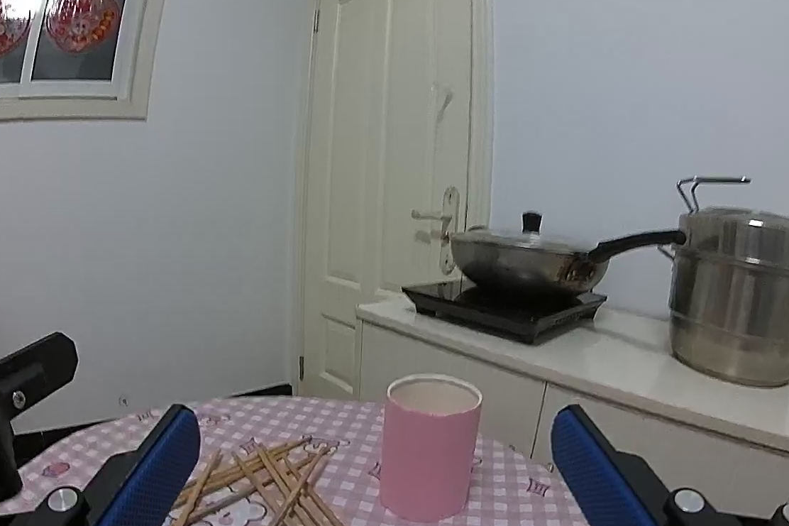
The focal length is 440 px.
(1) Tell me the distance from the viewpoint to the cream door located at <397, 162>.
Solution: Approximately 1392 mm.
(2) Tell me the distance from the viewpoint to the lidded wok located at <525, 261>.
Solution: Approximately 684 mm.
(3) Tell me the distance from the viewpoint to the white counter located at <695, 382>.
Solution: Approximately 467 mm.
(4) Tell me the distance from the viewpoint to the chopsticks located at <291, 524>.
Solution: Approximately 313 mm.
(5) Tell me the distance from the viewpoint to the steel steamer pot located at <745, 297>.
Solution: Approximately 429 mm.
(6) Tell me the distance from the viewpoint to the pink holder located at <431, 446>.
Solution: Approximately 322 mm.
